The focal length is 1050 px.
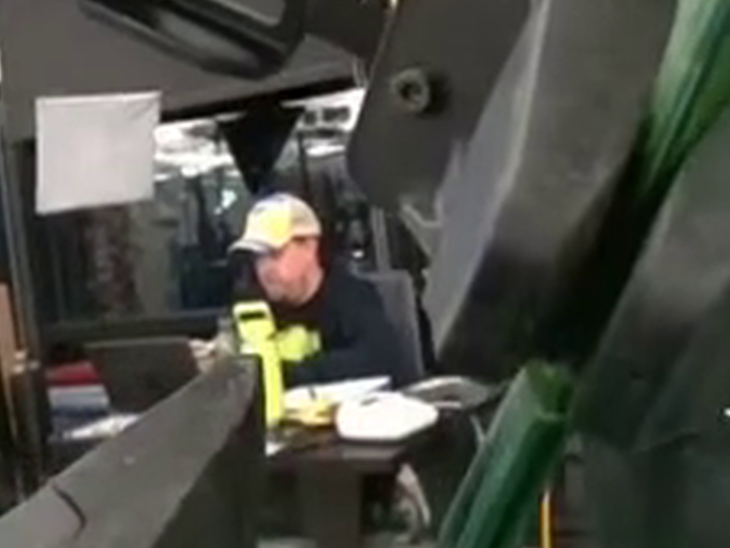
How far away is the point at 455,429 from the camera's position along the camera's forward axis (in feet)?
6.707

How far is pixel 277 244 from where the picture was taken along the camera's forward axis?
2451mm

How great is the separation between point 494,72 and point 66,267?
3.631 m

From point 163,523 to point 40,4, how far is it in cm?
387.4

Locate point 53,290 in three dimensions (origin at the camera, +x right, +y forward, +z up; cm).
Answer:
(-108.5, 363.8, -5.4)

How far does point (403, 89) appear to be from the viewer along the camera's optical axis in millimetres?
133

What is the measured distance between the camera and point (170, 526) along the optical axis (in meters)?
0.068

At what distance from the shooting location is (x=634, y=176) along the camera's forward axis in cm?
8.2

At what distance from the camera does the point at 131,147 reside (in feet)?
10.843

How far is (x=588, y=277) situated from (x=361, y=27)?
0.086 m

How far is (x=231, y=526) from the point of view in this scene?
81 millimetres

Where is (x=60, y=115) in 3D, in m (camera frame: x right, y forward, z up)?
(-0.944, 3.202, 0.493)

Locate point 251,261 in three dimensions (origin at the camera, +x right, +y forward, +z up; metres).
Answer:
(-0.267, 2.460, 0.033)

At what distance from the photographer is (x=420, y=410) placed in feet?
6.625

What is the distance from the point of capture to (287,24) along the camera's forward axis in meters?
0.158

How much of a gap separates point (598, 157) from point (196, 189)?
3576 millimetres
